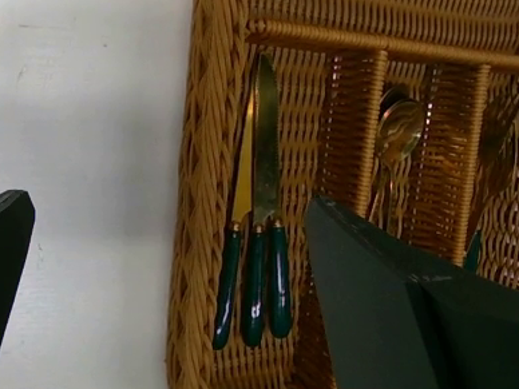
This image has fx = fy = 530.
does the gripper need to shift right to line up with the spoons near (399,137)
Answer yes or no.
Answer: Yes
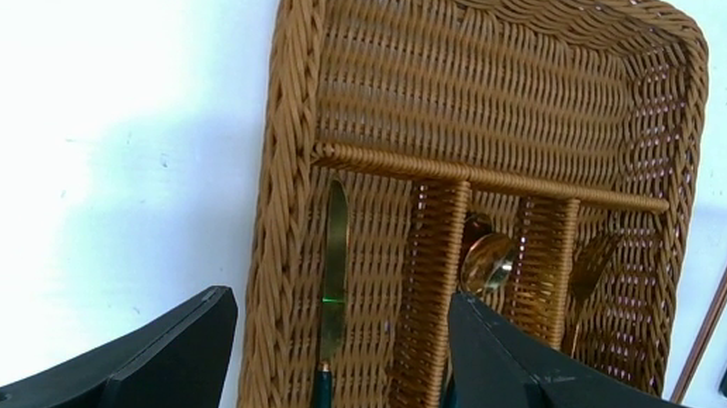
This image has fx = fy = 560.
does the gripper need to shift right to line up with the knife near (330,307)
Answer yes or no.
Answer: No
